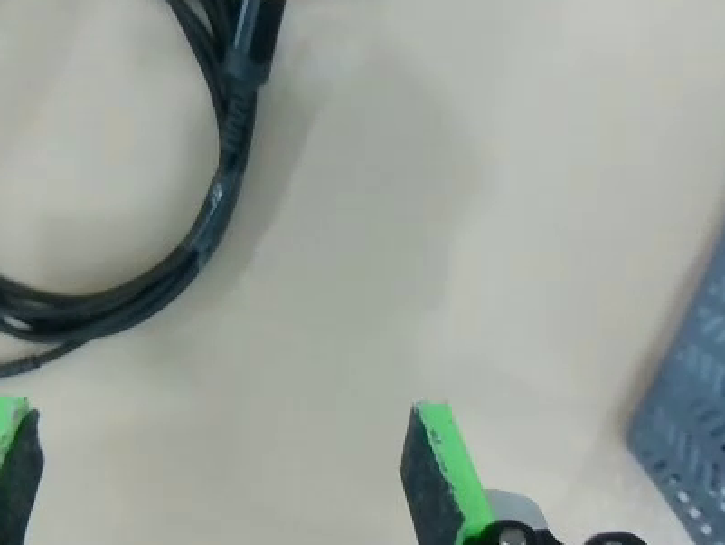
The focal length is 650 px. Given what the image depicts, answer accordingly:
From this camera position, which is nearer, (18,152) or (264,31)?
(264,31)

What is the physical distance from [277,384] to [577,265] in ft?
0.44

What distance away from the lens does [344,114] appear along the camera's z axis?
0.24 meters

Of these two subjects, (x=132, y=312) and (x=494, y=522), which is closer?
(x=494, y=522)

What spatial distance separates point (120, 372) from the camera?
25.7cm

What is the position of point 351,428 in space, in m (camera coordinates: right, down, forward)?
(-0.004, 0.066, 0.276)

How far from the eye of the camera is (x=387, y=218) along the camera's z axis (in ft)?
0.83

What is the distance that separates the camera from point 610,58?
0.24m

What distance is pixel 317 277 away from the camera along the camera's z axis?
0.838ft

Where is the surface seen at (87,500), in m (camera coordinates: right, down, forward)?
(-0.124, 0.106, 0.273)

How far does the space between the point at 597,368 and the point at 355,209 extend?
132mm

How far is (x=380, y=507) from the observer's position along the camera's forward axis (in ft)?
0.95

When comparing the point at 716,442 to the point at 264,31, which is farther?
the point at 716,442

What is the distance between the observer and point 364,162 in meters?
0.24

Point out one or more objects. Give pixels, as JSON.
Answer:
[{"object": "cables", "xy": [239, 96]}]

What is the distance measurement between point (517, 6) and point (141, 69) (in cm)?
14.5

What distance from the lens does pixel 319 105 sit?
9.34 inches

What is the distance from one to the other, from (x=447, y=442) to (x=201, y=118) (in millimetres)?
163
